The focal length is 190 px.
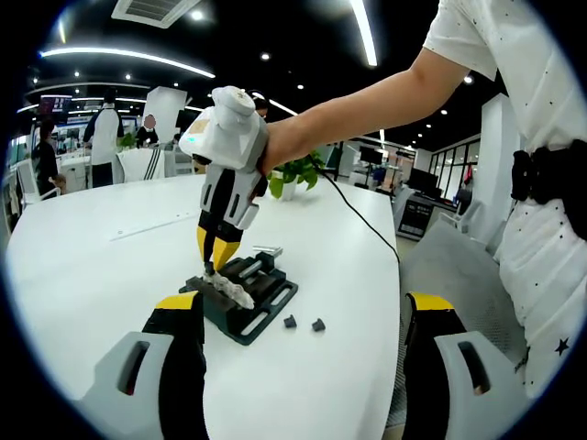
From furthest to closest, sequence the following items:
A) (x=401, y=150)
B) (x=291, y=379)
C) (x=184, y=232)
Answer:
(x=401, y=150) → (x=184, y=232) → (x=291, y=379)

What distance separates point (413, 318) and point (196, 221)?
21.75 inches

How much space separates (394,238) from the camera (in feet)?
2.14

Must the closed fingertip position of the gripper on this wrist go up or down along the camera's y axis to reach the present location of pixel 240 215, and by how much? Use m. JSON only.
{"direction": "up", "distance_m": 0.056}

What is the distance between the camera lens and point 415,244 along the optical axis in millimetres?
2735

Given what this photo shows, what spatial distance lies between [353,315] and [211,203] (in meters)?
0.27

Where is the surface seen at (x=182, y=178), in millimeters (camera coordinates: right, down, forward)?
(-716, -211, 1006)

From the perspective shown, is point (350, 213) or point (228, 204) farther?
point (350, 213)

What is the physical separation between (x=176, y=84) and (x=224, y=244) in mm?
6392

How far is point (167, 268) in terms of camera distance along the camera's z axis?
283 millimetres

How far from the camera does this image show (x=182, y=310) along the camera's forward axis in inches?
2.91

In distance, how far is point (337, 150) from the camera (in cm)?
241.1

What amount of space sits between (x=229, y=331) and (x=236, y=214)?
14.6 centimetres

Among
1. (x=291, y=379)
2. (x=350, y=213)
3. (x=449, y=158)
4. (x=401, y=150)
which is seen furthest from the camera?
(x=401, y=150)

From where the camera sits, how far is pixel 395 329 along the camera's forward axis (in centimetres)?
24.2

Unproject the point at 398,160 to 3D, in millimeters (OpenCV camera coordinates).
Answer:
(3397, -1825, 5993)

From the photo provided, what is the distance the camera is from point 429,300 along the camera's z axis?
83mm

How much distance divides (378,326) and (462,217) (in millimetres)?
2720

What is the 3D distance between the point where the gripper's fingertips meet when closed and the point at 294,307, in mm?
182

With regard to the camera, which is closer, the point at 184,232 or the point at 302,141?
the point at 302,141

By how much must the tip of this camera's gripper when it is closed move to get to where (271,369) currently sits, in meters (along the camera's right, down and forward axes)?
(-0.037, 0.118, 0.048)

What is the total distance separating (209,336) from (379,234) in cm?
58.9

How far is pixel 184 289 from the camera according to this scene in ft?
0.80

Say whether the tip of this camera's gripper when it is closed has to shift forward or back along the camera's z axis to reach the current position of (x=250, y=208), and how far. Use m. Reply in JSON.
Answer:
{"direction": "forward", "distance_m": 0.092}

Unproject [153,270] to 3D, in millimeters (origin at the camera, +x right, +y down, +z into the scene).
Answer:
(-264, 103, 261)

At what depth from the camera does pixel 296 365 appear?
6.88 inches

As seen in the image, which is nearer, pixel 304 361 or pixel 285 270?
pixel 304 361
